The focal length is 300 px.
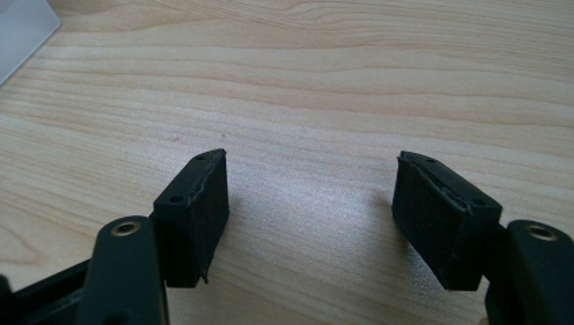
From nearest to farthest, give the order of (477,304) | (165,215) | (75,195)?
1. (165,215)
2. (477,304)
3. (75,195)

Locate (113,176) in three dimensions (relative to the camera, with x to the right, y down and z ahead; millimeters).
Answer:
(-67, 6, 112)

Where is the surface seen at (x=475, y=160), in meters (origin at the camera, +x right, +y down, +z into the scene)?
(0.075, -0.001, 0.116)

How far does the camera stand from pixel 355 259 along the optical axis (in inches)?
3.85

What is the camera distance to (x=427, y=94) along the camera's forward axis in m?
0.133

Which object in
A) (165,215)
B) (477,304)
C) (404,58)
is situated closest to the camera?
(165,215)

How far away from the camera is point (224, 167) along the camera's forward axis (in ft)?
0.291

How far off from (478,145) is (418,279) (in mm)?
63

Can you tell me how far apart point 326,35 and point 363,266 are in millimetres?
114

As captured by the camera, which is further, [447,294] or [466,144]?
[466,144]

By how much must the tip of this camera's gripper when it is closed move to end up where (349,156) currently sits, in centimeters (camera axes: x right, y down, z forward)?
(1.6, -0.9, 0.5)

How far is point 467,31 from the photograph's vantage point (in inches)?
6.07

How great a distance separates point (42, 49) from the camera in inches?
5.79

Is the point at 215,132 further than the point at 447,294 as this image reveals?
Yes

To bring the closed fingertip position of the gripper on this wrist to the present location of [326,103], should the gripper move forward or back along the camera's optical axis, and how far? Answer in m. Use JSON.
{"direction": "forward", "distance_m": 0.018}

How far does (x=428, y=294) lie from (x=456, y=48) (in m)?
0.121

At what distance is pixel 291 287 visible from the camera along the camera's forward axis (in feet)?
0.307

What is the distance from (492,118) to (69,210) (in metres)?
0.173

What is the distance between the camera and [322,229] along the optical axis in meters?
0.103

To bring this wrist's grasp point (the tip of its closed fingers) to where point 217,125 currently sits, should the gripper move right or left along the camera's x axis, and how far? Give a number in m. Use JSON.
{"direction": "left", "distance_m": 0.038}

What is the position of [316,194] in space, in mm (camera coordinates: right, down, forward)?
(11, 12, 109)

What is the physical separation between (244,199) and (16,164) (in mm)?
92

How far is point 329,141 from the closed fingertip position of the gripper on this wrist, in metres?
0.019

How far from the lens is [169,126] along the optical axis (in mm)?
124

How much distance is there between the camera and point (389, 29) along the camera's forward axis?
155 mm

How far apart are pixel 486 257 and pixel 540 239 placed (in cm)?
1.1

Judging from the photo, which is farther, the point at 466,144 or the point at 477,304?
the point at 466,144
